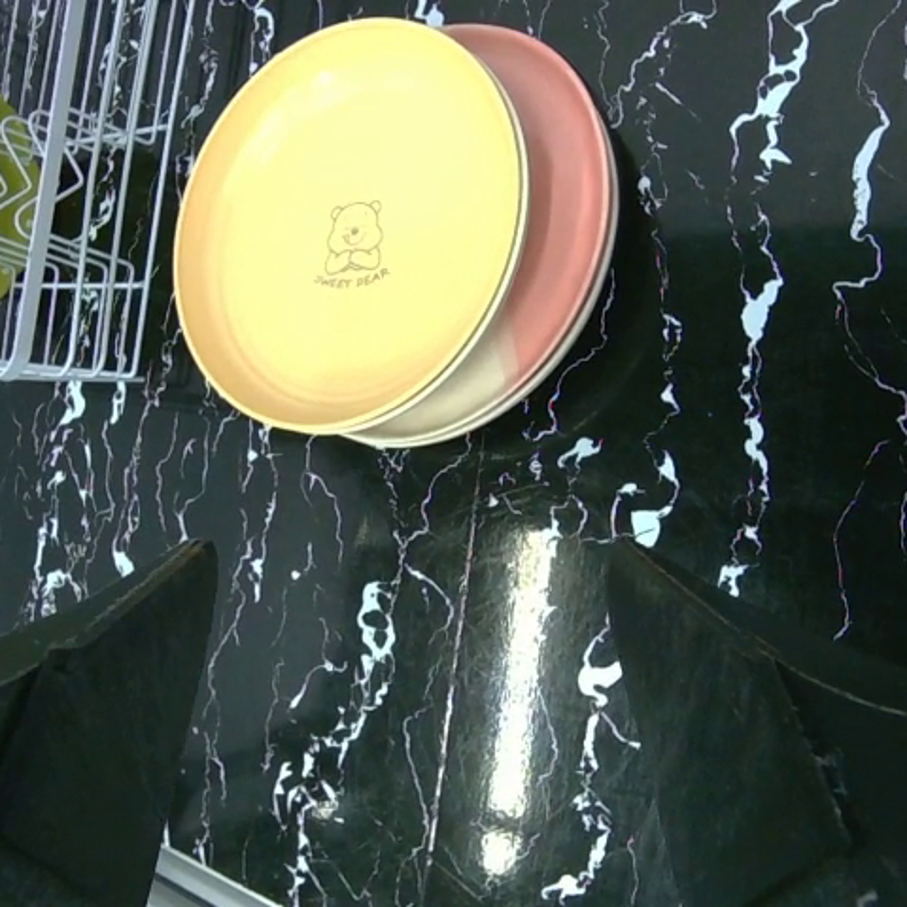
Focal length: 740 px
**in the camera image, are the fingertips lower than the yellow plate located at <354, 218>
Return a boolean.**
True.

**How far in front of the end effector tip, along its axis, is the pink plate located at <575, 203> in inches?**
8.3 inches.

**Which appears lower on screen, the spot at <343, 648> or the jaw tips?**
The spot at <343, 648>.

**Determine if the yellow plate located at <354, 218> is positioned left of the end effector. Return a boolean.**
True

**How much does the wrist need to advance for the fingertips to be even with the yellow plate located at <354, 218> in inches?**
9.8 inches.

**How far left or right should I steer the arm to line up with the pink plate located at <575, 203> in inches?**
Right 2.8 inches.

